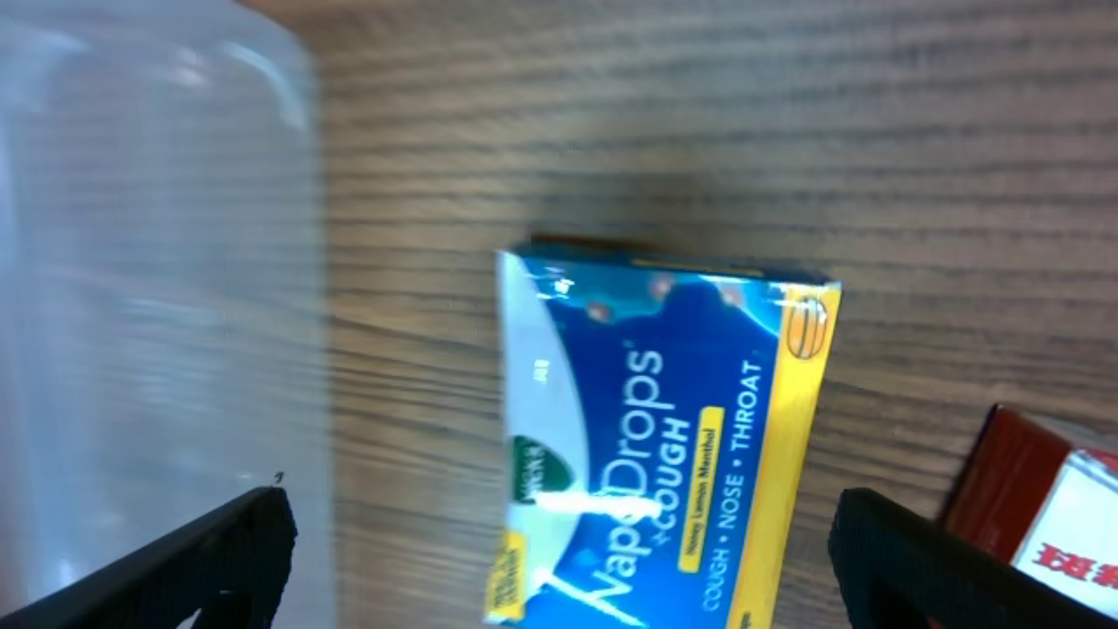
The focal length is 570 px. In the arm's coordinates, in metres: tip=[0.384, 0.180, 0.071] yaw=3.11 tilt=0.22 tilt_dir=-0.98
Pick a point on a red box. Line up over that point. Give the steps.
Red box: at (1035, 505)
Going straight down, the gripper lands at: (573, 430)
Error right in the picture ~ 0.112 m
Error up in the picture ~ -0.022 m
Picture right, in the arm's axes = (cos(yaw), sin(yaw)) = (cos(3.11), sin(3.11)) = (-1.000, 0.032)
Picture up, in the arm's axes = (-sin(yaw), cos(yaw)) = (-0.032, -1.000)
Move = error right * picture right + error up * picture up = 0.112 * (-1.000, 0.032) + (-0.022) * (-0.032, -1.000) = (-0.111, 0.026) m
New position = tip + move = (0.384, 0.180) + (-0.111, 0.026) = (0.273, 0.206) m
Length of the move = sqrt((-0.111)**2 + 0.026**2) = 0.114 m
Already lined up (within 0.02 m)? 0.114 >= 0.02, so no
